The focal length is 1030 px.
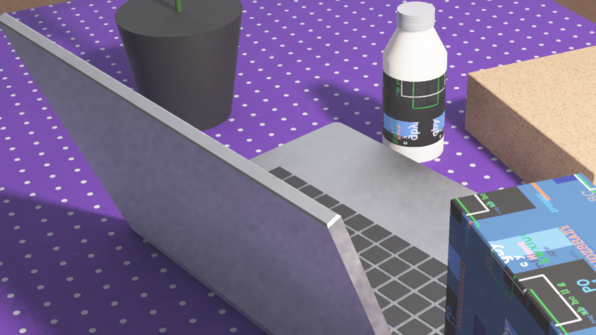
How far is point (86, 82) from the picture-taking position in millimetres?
590

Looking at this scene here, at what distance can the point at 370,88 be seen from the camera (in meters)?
0.985

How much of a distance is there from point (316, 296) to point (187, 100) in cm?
40.4

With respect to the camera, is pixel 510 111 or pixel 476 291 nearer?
pixel 476 291

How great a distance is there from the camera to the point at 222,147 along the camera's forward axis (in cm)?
50.1

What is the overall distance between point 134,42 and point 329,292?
1.414 ft

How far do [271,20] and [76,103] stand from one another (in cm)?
51.7

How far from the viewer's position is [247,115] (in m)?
0.947

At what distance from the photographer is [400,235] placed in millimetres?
750

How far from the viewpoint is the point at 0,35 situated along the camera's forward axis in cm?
112.8

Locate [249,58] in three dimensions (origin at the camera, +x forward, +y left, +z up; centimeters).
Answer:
(105.4, 5.0, 11.2)

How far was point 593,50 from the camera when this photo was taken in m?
0.910

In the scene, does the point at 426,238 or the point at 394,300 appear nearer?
the point at 394,300

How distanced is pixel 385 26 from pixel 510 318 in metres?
0.756

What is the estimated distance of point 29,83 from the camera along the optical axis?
1022 mm

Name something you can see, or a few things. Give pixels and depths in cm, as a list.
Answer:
- laptop (259, 215): 50.8 cm
- bottle (414, 85): 82.6 cm

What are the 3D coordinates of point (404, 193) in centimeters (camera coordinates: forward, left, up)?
(79.8, -8.3, -2.0)

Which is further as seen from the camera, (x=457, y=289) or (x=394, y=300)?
(x=394, y=300)
